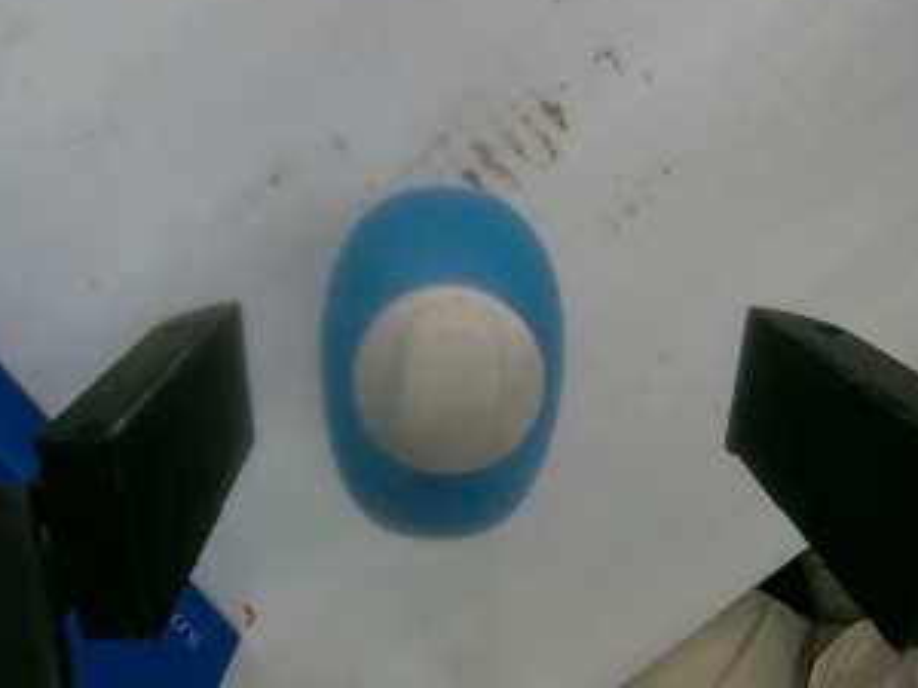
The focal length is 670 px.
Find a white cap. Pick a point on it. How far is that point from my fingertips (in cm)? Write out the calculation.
Where the fingertips would meet: at (482, 365), depth: about 11.4 cm
White cap: at (445, 377), depth: about 10.5 cm
Ahead = object depth - fingertip depth = 10.5 - 11.4 = -0.9 cm
Right of the fingertips: about -0.7 cm
Down from the fingertips: about 0.1 cm
Distance = sqrt(ahead^2 + right^2 + down^2) = sqrt((-0.9)^2 + (-0.7)^2 + 0.1^2) = 1.1 cm
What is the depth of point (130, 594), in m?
0.07
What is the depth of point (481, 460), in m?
0.11
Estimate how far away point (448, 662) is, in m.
0.32
